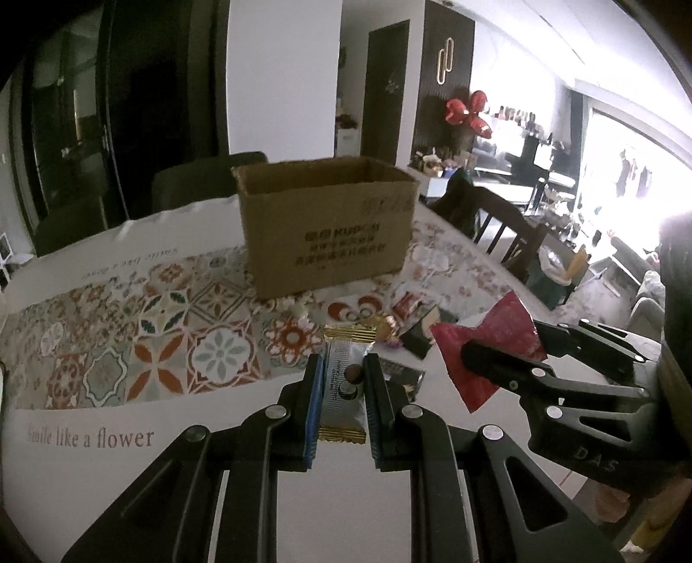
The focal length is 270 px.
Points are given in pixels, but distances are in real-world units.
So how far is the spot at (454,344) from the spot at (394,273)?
About 29.1 centimetres
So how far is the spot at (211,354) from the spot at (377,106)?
About 345.0 centimetres
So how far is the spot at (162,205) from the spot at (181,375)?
About 58.4 centimetres
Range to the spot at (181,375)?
About 25.5 centimetres
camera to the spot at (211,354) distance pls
About 28.1 centimetres
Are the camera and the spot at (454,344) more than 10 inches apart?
No
